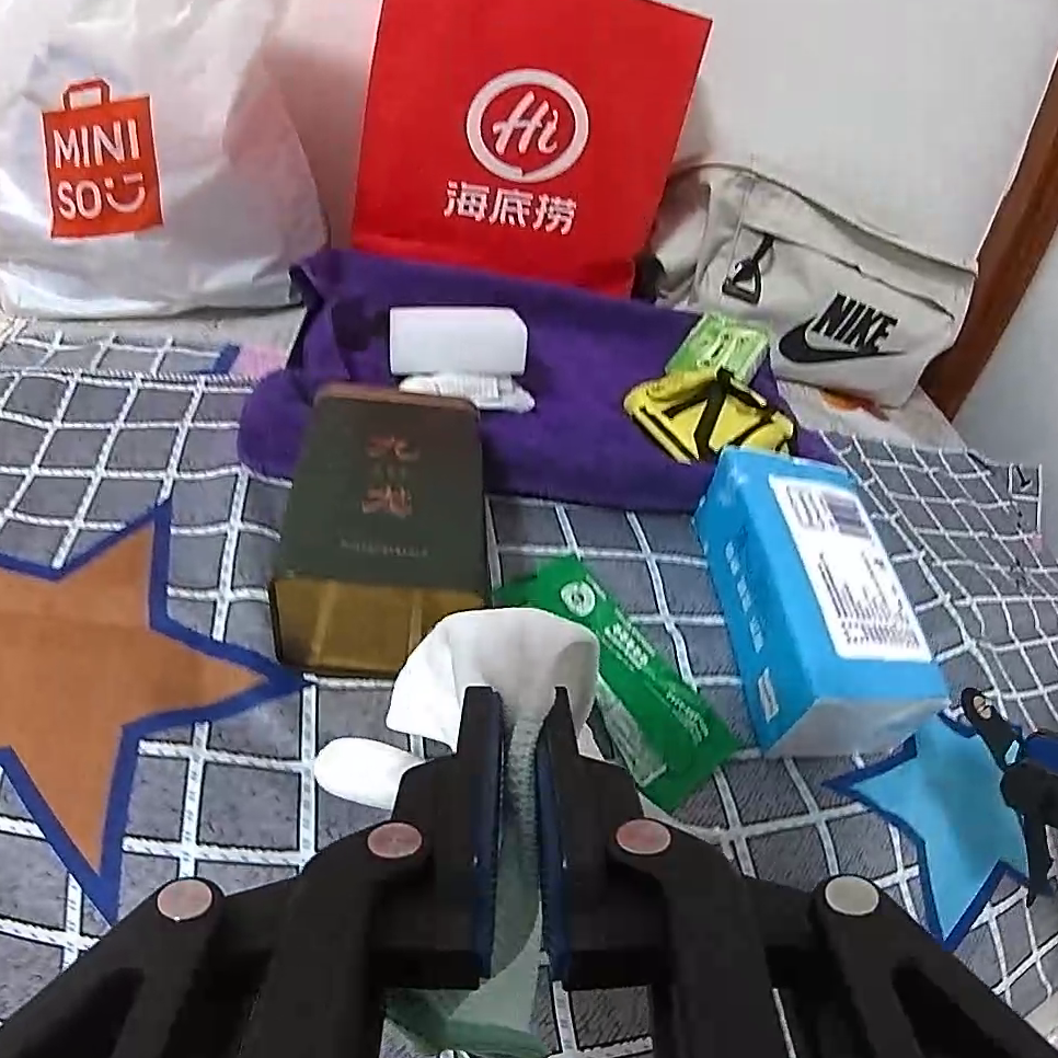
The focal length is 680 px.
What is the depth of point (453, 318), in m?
0.390
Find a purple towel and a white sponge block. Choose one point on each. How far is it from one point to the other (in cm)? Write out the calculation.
Purple towel: at (590, 346), depth: about 50.3 cm
White sponge block: at (426, 336), depth: about 37.9 cm
Difference across the image: about 11.5 cm
Depth difference = 50.3 - 37.9 = 12.4 cm
Distance = sqrt(difference across the image^2 + depth difference^2) = sqrt(11.5^2 + 12.4^2) = 16.9 cm
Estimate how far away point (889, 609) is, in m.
0.287
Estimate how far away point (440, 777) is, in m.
0.089
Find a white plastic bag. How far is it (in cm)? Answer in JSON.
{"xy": [147, 168], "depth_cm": 31.4}
